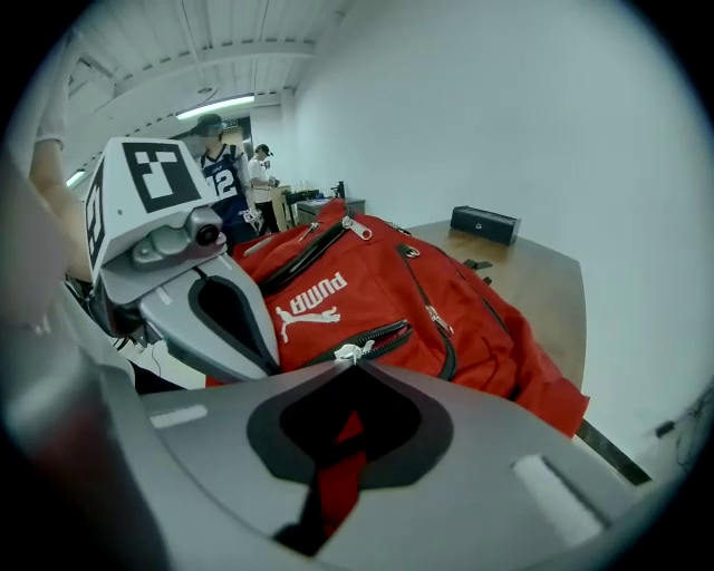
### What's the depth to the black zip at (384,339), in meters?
0.141 meters.

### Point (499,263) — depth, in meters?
0.364 meters.

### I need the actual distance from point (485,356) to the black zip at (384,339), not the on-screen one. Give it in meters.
0.112 meters.

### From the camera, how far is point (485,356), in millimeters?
142 millimeters.

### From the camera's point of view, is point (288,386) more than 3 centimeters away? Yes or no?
Yes.

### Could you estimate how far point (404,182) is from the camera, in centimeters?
102.4 centimeters.

